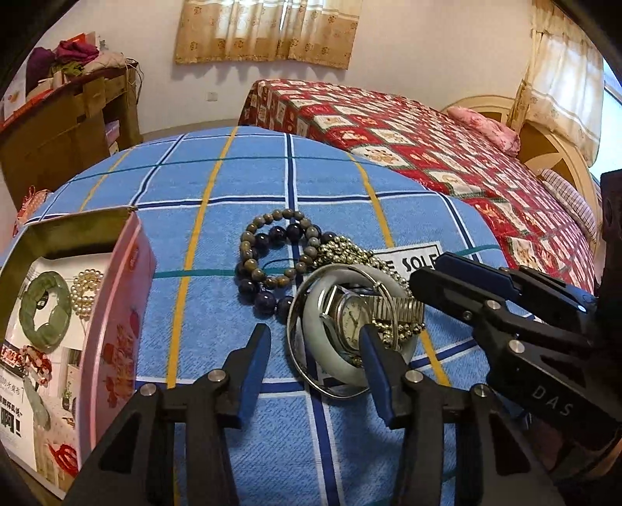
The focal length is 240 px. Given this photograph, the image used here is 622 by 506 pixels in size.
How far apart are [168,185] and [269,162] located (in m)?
0.113

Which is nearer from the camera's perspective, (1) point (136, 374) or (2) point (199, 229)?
(1) point (136, 374)

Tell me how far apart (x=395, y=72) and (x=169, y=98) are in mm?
2168

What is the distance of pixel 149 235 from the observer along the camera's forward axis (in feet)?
0.531

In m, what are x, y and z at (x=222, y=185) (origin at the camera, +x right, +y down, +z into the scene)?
(-0.088, -0.080, 0.209)

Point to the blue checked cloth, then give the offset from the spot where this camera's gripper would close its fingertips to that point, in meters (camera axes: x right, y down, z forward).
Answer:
(218, 187), offset (-0.091, -0.112, 0.076)

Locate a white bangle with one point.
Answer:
[311,311]

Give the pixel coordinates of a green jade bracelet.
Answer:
(45, 308)

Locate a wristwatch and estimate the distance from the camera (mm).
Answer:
(351, 317), 125 mm

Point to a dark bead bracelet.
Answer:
(272, 253)

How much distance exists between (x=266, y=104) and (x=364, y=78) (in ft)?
5.556

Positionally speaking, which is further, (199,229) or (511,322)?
(199,229)

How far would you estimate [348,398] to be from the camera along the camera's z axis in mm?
113

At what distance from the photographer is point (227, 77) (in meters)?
1.409

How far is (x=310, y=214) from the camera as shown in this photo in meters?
0.202

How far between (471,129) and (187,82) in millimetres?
2231

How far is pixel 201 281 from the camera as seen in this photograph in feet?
0.485

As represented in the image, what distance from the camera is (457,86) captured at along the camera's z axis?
4.900ft

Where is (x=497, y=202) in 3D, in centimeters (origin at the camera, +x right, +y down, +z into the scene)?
(33.4, -11.9, 33.0)

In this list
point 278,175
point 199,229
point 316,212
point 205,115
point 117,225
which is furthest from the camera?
point 205,115

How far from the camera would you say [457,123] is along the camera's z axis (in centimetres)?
128.3

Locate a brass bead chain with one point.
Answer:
(349, 251)

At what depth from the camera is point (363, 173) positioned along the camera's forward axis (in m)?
0.247
